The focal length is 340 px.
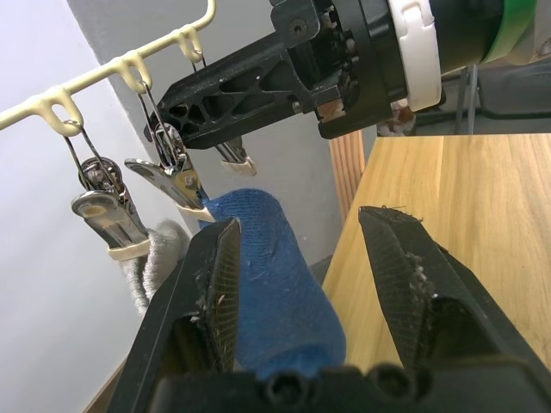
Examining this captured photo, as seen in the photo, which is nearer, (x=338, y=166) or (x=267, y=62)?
(x=267, y=62)

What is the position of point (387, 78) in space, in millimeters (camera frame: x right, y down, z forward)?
(41, -46, 126)

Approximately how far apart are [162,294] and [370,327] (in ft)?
0.841

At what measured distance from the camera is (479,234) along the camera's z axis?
340mm

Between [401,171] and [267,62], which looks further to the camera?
[401,171]

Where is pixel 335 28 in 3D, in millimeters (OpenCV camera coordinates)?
(20, -61, 118)

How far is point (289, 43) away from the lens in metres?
0.117

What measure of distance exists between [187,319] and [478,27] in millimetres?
130

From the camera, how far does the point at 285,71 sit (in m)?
0.125

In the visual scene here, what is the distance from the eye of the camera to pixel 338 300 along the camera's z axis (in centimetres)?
31.7

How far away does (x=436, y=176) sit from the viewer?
42.7cm

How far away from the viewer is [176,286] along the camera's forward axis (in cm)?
7.0

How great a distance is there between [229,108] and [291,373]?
0.103 meters

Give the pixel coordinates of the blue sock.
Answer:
(275, 285)

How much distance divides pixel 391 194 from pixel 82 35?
825mm

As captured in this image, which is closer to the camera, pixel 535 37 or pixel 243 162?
pixel 535 37

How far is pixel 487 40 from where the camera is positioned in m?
0.121

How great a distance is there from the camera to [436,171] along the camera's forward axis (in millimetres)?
435
